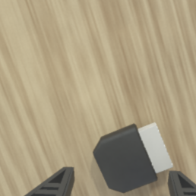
From where this photo was taken, how far away is the plug seen at (131, 157)?
4.8 inches

From where this photo was taken, how far away is the point at (134, 80)?
5.0 inches

Give me the direct distance from the plug seen at (131, 157) to the point at (134, 80).
1.5 inches

